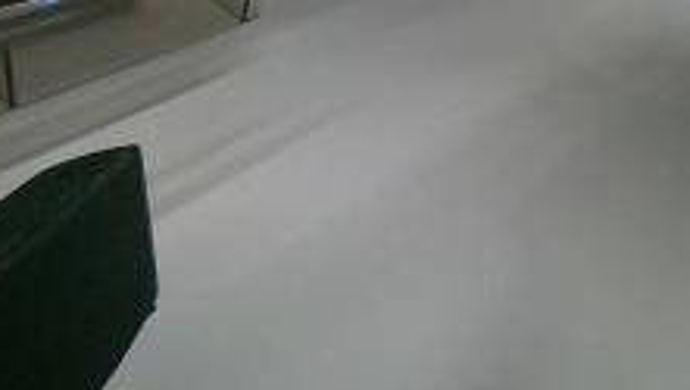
From the camera's point of view, is the surface at (92, 316) or the surface at (192, 191) farther away? the surface at (192, 191)
From the camera's point of view, is the surface at (270, 326) or the surface at (76, 145) farther away? the surface at (76, 145)
From the camera's point of view, is the surface at (76, 257) or the surface at (460, 273) farther away? the surface at (460, 273)
What's the camera's distance to the surface at (207, 232)? 204 mm
Could you work out the distance between the surface at (460, 273) and the surface at (192, 191)? 86 mm
What's the spatial distance between the surface at (270, 326) and the surface at (92, 316)? 112 mm
